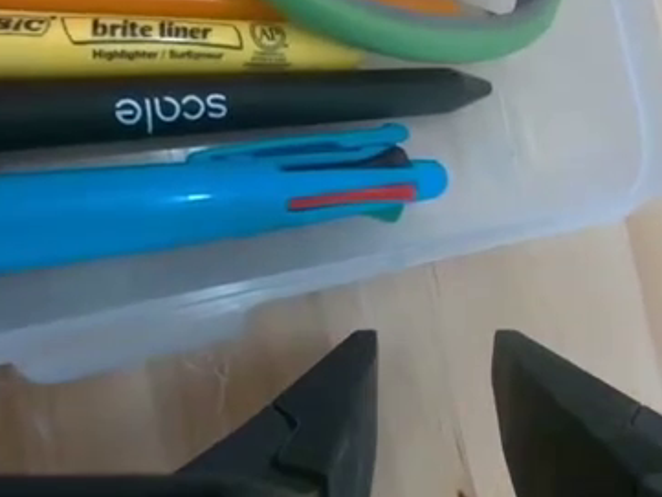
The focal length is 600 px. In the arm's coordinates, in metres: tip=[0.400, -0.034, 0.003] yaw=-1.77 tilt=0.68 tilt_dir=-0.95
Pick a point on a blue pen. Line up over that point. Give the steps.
Blue pen: pixel (107, 217)
Going straight down, the gripper lands at: (383, 349)
Offset right in the picture ≈ -0.056 m
Offset up in the picture ≈ 0.020 m
Picture right, in the arm's axes = (cos(yaw), sin(yaw)) = (cos(-1.77), sin(-1.77)) = (-0.198, -0.980)
Picture up, in the arm's axes = (-sin(yaw), cos(yaw)) = (0.980, -0.198)
Move = offset right * picture right + offset up * picture up = -0.056 * (-0.198, -0.980) + 0.020 * (0.980, -0.198) = (0.031, 0.051) m
Goal = tip + move = (0.400, -0.034) + (0.031, 0.051) = (0.431, 0.017) m
Distance to move = sqrt(0.031^2 + 0.051^2) = 0.060 m
Lined up to begin with (within 0.02 m)? 0.060 >= 0.02, so no
